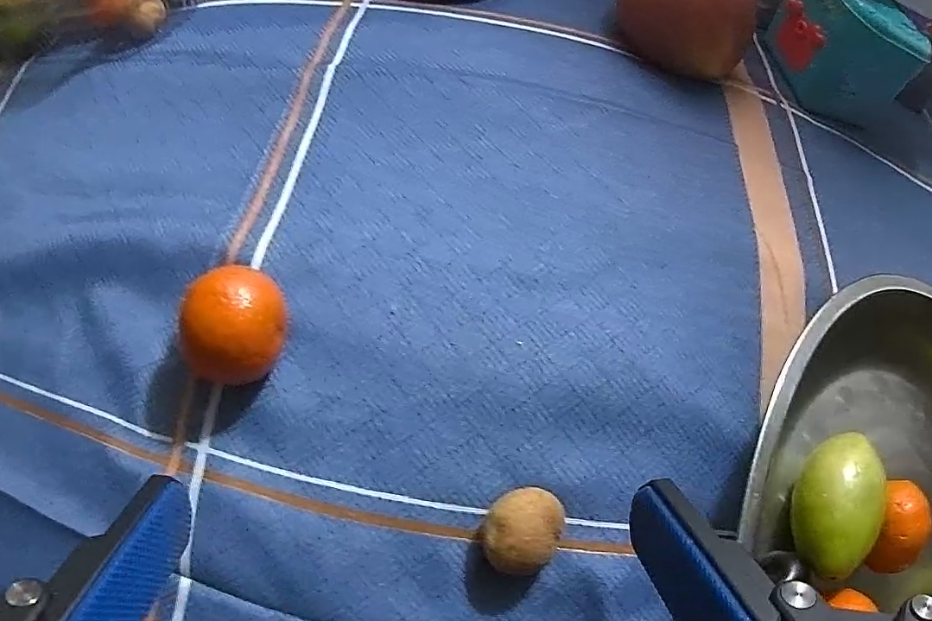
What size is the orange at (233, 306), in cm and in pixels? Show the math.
Real size ≈ 3.6 cm
Endpoints: (233, 264), (233, 384)
Apparent size = 384 - 264 = 120 px
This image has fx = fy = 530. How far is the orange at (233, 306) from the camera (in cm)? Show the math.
Distance = focal length * real size / apparent size = 530 * 3.6 / 120 = 15.9 cm
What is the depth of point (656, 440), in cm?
15.9
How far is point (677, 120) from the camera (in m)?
0.211
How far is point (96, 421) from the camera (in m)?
0.161
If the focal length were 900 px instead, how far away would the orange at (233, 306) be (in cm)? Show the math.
Distance = focal length * real size / apparent size = 900 * 3.6 / 120 = 27.0 cm
